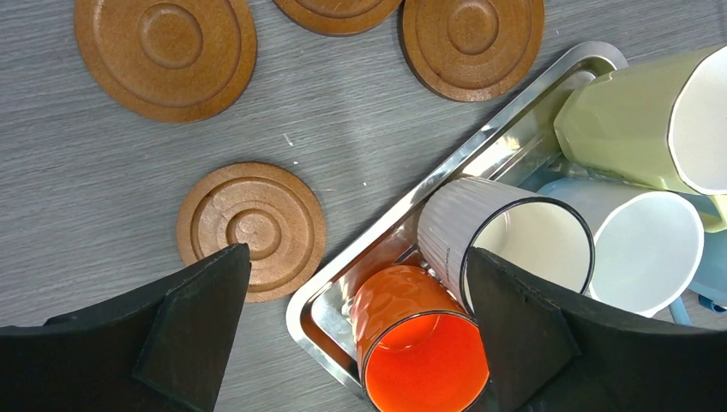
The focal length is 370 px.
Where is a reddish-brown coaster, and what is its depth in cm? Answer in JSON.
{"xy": [250, 205], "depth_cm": 27.6}
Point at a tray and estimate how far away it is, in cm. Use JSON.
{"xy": [511, 154], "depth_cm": 30.5}
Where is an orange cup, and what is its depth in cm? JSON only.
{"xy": [420, 351], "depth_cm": 30.5}
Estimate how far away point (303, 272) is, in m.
0.291
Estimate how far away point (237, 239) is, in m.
0.282
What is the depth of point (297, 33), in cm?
26.0
